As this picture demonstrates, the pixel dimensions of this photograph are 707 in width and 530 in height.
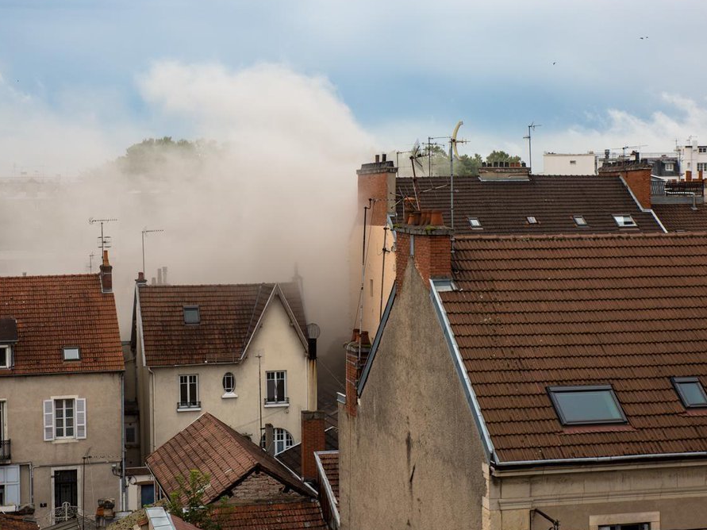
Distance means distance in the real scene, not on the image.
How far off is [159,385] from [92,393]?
2.87 meters

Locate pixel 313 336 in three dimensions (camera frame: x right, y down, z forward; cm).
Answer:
(-139, 252, 3638)

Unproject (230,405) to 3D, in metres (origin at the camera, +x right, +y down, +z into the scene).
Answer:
(-4.19, 4.77, 35.30)

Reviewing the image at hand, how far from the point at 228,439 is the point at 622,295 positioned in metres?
11.8

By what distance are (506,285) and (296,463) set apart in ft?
42.4

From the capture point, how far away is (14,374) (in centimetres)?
3164

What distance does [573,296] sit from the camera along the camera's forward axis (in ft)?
48.1

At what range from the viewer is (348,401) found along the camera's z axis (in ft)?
59.7

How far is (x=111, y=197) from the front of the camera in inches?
3137

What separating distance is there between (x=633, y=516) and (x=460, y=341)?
2971mm

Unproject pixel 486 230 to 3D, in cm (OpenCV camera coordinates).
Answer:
(474, -123, 3699)

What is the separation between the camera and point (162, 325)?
35.4m

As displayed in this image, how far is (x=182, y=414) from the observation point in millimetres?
34653

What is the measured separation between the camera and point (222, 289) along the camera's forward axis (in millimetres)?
37181

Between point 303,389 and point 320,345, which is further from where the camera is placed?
point 320,345

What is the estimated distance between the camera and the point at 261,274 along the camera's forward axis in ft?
166

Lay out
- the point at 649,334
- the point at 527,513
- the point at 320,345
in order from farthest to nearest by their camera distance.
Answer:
the point at 320,345, the point at 649,334, the point at 527,513

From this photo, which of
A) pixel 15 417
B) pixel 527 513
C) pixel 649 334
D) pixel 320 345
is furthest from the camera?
pixel 320 345

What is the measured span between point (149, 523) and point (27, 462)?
19.6 metres

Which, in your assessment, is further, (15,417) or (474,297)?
(15,417)

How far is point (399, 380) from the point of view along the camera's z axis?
15.6 metres

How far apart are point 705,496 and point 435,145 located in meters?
22.1

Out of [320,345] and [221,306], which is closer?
[221,306]
